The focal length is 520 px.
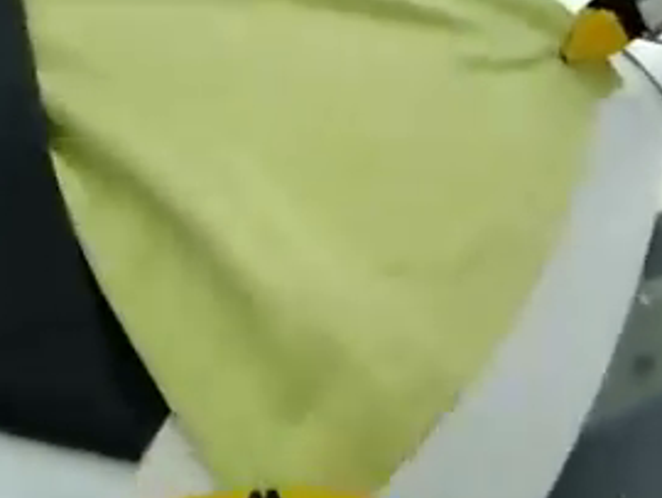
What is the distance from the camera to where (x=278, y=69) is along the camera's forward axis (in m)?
0.21

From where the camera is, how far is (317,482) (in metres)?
0.14

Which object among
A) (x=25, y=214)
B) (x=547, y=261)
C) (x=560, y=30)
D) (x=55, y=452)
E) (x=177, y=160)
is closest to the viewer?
(x=55, y=452)

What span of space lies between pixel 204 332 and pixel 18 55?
0.408ft

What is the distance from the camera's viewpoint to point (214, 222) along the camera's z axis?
0.16 metres

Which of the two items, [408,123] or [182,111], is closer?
[182,111]

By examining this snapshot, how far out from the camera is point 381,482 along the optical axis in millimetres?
143

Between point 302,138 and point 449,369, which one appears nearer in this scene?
point 449,369

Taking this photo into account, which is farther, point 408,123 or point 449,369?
point 408,123

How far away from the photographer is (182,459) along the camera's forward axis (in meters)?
0.13

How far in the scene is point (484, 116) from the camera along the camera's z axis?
0.25 metres

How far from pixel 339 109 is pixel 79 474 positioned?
166 millimetres

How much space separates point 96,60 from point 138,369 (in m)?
0.12

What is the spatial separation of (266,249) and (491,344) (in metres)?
0.09

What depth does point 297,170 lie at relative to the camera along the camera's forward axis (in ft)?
0.61

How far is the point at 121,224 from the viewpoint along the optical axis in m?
0.15

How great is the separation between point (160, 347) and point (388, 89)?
0.511 feet

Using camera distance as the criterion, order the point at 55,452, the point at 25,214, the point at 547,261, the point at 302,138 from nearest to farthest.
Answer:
the point at 55,452 → the point at 25,214 → the point at 302,138 → the point at 547,261

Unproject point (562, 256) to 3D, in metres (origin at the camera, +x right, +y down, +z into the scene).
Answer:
(0.109, 0.003, 0.226)

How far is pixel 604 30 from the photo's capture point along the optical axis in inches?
11.71

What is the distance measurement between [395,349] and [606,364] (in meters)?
0.11

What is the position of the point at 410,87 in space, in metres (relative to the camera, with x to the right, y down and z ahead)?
(0.039, -0.076, 0.238)

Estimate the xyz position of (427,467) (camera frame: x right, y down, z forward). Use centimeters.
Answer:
(3.2, 6.8, 15.2)
